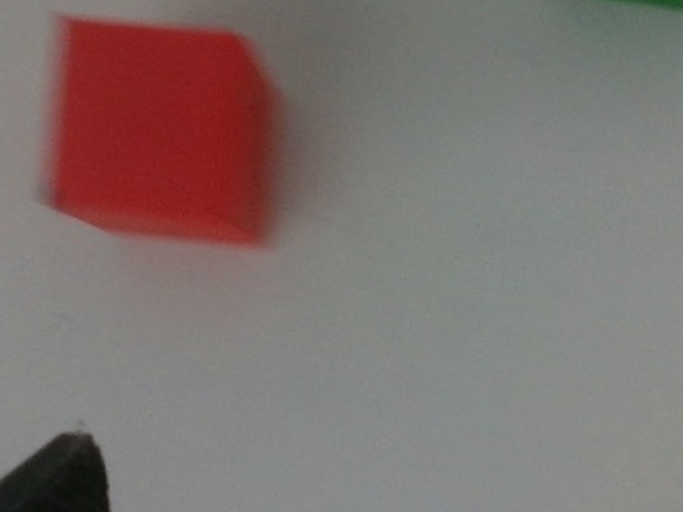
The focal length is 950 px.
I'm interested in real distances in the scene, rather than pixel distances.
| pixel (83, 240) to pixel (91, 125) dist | 7 cm |
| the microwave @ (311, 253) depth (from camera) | Not in this picture |
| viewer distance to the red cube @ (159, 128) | 24 cm |
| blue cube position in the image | No blue cube visible |
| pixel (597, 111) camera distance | 30 cm |
